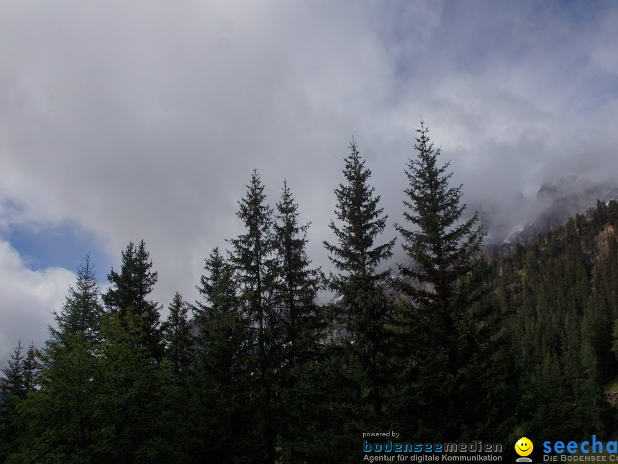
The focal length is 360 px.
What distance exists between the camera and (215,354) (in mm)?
18893

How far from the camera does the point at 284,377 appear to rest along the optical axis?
17.9m

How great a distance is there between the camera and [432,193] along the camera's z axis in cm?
1685

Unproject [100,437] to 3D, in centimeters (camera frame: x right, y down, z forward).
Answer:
(-864, 854, 1497)

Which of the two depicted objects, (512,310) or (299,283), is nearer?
(512,310)

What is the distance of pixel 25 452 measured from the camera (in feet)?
46.0

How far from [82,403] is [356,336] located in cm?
1238

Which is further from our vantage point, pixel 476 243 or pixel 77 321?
pixel 77 321

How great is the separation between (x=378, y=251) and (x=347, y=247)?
1.49 m

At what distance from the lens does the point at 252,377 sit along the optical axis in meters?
18.3

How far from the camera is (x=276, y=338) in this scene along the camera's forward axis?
18836 mm

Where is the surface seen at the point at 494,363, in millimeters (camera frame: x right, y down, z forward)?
(7198, 5079, 13567)

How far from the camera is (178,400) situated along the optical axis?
69.3 ft

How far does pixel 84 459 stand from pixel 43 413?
113 inches

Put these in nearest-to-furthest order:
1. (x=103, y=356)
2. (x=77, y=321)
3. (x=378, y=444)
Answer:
(x=378, y=444) → (x=103, y=356) → (x=77, y=321)

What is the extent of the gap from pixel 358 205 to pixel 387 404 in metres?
9.09

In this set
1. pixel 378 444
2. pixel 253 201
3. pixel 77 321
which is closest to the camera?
pixel 378 444

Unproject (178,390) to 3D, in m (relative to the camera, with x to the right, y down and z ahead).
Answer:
(-6.69, 8.16, 18.45)

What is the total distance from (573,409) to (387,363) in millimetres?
66226

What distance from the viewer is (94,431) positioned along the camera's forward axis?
15.3 metres

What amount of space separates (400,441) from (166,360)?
1215 centimetres

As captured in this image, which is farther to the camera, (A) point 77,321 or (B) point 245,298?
(A) point 77,321

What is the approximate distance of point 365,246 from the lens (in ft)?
56.7
